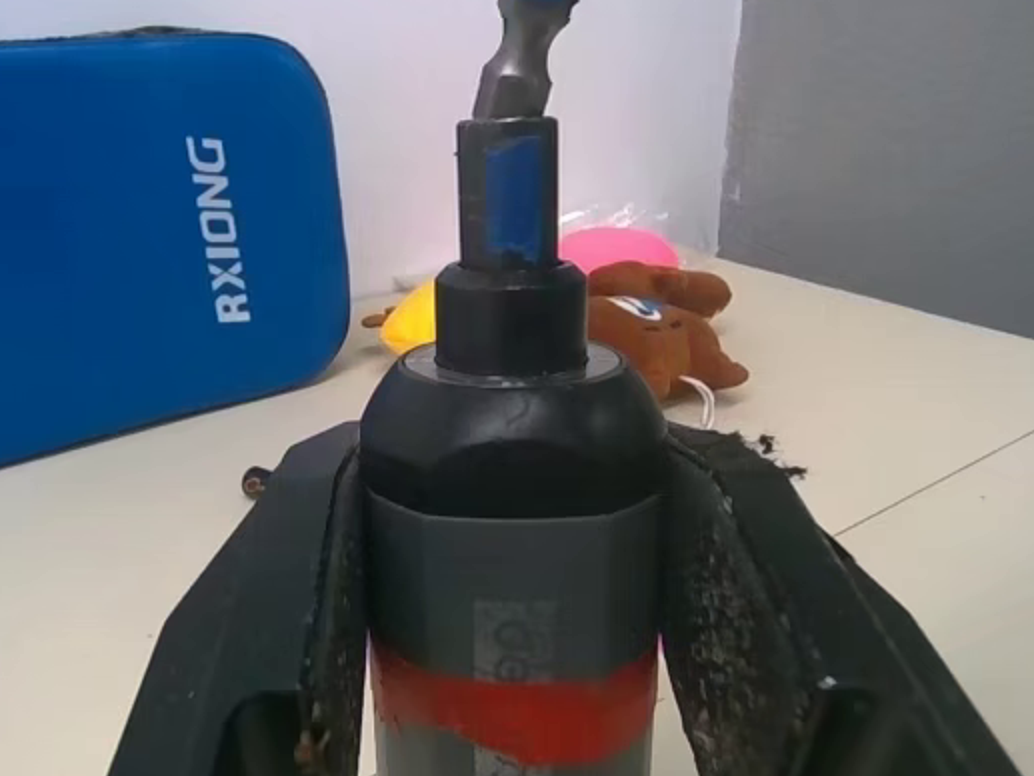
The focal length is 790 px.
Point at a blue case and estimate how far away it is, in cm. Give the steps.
Location: (147, 281)
Edge pixels: (54, 41), (75, 444)
Apparent span = sqrt((75 - 54)^2 + (444 - 41)^2) = 404 px
Real span ≈ 19.5 cm
Distance from the camera = focal length * real span / apparent span = 790 * 19.5 / 404 = 38.1 cm
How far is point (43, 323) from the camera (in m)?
0.379
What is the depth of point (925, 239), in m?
0.672
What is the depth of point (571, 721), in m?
0.084
